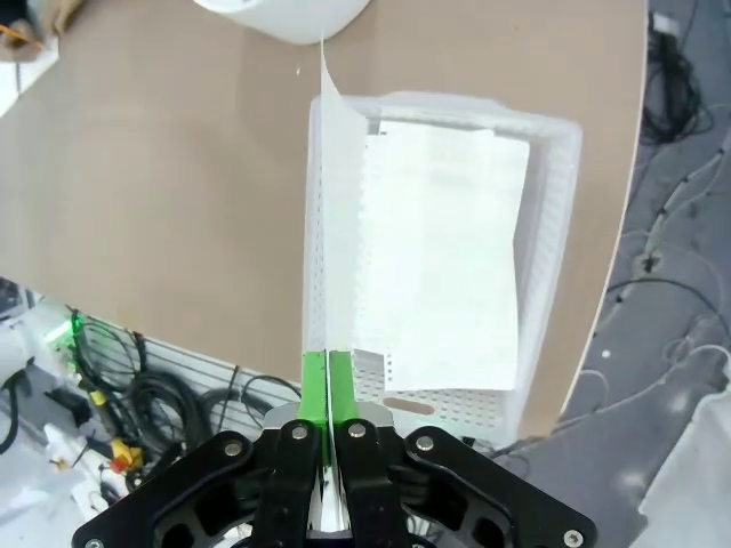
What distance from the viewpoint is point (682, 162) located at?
38.30 inches

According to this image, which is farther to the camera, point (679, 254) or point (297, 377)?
point (679, 254)

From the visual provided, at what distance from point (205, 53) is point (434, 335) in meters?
0.404

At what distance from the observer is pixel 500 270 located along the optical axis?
38.5cm

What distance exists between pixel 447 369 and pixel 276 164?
0.277 metres

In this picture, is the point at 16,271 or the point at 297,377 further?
the point at 16,271

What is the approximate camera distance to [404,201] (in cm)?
39.1

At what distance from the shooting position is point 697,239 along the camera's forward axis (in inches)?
40.35

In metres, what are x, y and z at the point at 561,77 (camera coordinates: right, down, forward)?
(0.178, -0.190, 0.318)

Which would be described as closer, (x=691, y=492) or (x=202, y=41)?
(x=202, y=41)

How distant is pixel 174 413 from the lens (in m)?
0.787

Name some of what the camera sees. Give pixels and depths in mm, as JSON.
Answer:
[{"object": "white basket", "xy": [548, 228], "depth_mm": 330}]

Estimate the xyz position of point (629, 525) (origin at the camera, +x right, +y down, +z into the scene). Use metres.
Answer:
(1.221, 1.122, 1.407)

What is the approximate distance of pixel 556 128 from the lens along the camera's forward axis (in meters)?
0.275

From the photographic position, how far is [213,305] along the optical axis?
0.495 m

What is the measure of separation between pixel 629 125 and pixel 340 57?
0.286 m

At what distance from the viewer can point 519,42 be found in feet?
1.044

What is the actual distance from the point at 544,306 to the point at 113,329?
82.3cm
